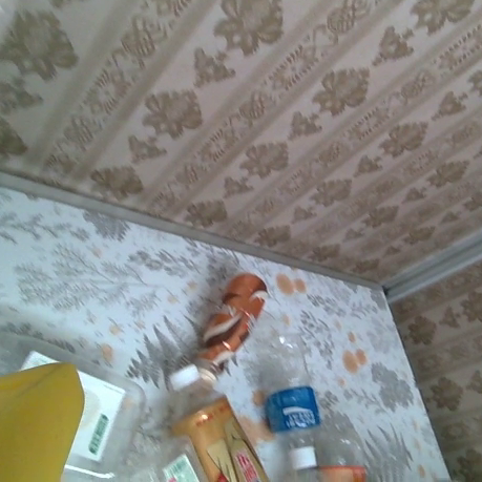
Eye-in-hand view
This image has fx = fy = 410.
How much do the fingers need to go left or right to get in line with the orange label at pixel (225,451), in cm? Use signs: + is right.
-5.2

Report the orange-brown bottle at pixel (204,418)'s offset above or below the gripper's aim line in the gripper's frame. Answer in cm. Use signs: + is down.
26.8

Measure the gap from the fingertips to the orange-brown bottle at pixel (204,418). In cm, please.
34.7

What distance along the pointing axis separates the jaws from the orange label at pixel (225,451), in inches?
7.6

